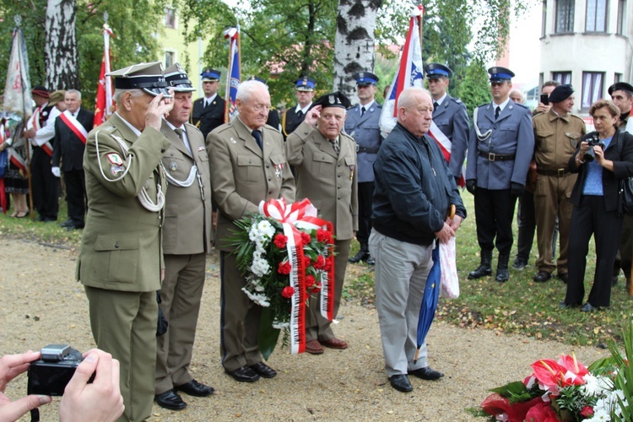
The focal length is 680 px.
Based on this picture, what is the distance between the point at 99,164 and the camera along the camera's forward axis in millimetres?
3711

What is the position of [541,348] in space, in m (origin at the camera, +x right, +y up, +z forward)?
(1.96, -1.20, 5.93)

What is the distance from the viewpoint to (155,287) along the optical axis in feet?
13.1

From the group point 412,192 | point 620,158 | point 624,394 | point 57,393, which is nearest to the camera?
point 57,393

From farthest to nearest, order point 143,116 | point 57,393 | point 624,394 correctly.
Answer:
point 143,116
point 624,394
point 57,393

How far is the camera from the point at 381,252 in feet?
16.8

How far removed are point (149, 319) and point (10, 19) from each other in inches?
699

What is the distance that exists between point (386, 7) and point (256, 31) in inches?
127

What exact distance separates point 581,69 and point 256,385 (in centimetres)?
2997

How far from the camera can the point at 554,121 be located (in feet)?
26.0

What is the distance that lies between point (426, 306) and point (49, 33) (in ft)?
38.2

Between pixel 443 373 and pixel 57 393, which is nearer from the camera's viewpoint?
pixel 57 393

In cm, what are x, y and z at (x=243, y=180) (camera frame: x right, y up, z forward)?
(-55, 23, 514)

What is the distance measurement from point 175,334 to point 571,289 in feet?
13.3

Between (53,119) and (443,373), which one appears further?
(53,119)

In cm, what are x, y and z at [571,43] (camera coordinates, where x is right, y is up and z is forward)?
(1172, 769, 3128)

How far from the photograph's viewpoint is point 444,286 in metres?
5.26

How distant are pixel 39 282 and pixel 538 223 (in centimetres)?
602

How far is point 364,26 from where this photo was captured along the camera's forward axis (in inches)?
355

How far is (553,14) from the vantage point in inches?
1262

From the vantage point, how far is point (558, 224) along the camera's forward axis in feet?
28.2

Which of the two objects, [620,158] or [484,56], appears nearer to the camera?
[620,158]

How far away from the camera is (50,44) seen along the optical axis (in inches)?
552
